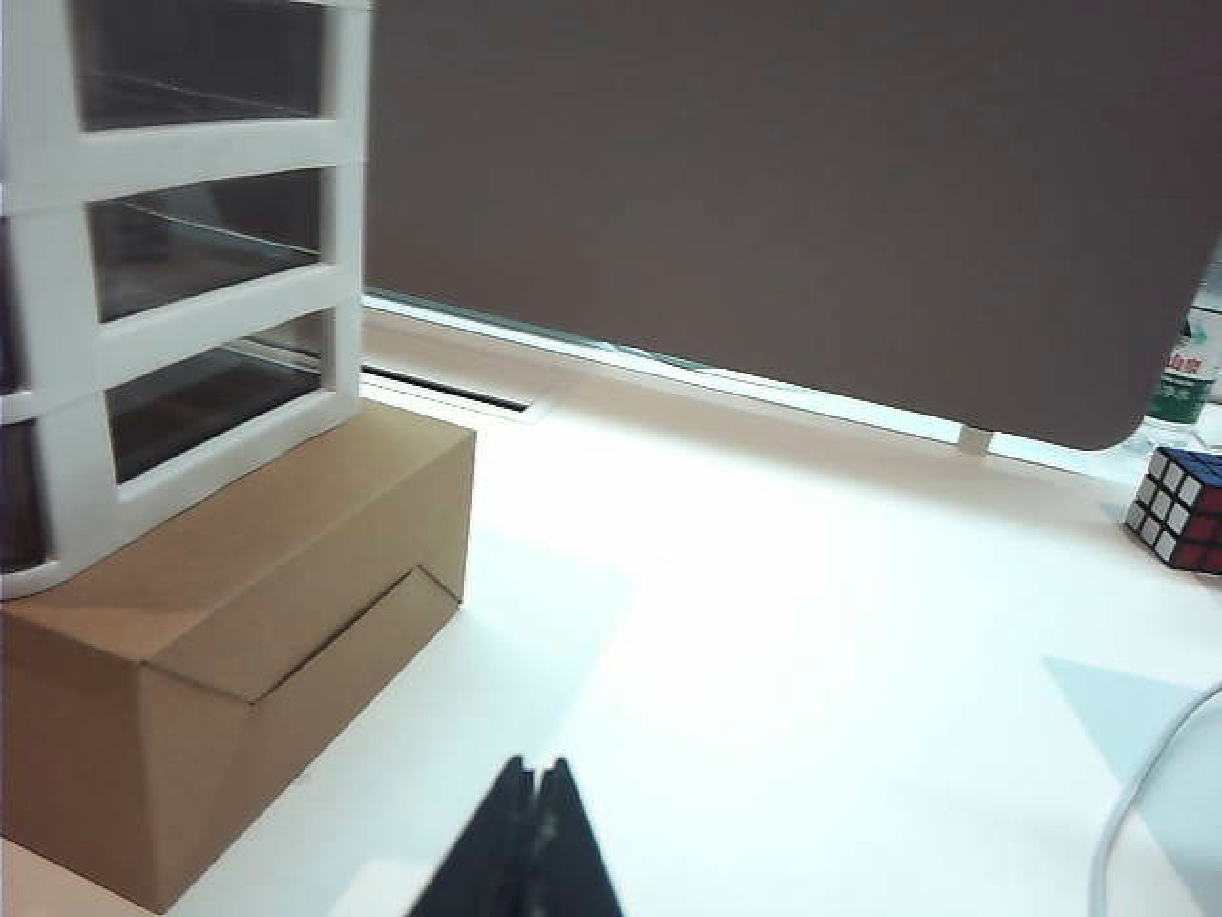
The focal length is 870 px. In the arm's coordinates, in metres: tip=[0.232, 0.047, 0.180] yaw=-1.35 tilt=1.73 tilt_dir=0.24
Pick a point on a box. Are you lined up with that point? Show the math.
Box: pixel (251, 612)
Spot straight below the gripper: below the image
Error right in the image ≈ -0.087 m
Error up in the image ≈ 0.136 m
Image right, in the arm's axes = (cos(yaw), sin(yaw)) = (cos(-1.35), sin(-1.35)) = (0.219, -0.976)
Image up, in the arm's axes = (-sin(yaw), cos(yaw)) = (0.976, 0.219)
Move = error right × image right + error up × image up = -0.087 × (0.219, -0.976) + 0.136 × (0.976, 0.219) = (0.114, 0.115) m
New position = tip + move = (0.232, 0.047) + (0.114, 0.115) = (0.346, 0.162) m
Distance to move = √(0.114² + 0.115²) = 0.162 m
Lined up (within 0.02 m)? 0.162 ≥ 0.02, so no
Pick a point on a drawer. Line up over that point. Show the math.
Drawer: pixel (191, 249)
Spot straight below the gripper: below the image
Error right in the image ≈ -0.129 m
Error up in the image ≈ 0.194 m
Image right, in the arm's axes = (cos(yaw), sin(yaw)) = (cos(-1.35), sin(-1.35)) = (0.219, -0.976)
Image up, in the arm's axes = (-sin(yaw), cos(yaw)) = (0.976, 0.219)
Move = error right × image right + error up × image up = -0.129 × (0.219, -0.976) + 0.194 × (0.976, 0.219) = (0.161, 0.168) m
New position = tip + move = (0.232, 0.047) + (0.161, 0.168) = (0.393, 0.215) m
Distance to move = √(0.161² + 0.168²) = 0.233 m
Lined up before moving (within 0.02 m)? 0.233 ≥ 0.02, so no
